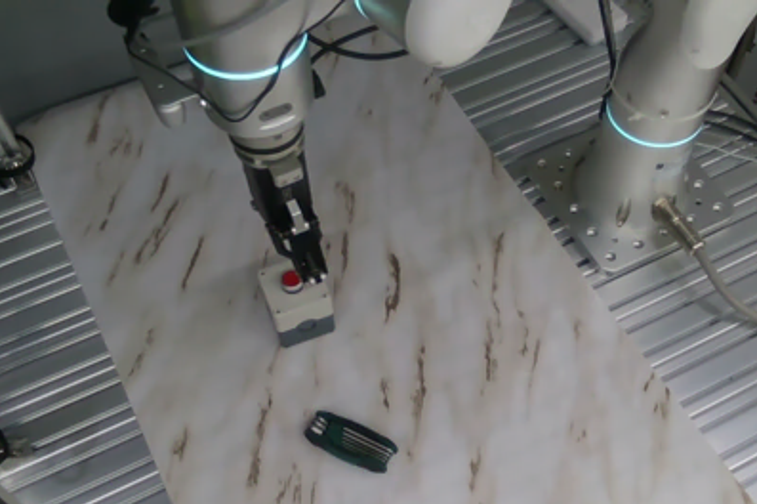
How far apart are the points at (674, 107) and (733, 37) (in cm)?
10.3
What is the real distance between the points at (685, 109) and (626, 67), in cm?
8.6
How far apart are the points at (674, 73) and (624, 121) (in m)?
0.104
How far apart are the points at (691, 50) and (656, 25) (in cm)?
4.7
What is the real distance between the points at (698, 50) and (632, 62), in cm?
9.0
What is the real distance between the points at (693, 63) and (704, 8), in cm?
8.9
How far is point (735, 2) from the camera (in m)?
0.902
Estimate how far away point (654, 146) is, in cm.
109.2
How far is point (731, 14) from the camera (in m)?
0.915
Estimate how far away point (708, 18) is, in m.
0.902
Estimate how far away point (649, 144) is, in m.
1.091
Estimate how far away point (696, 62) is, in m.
0.971
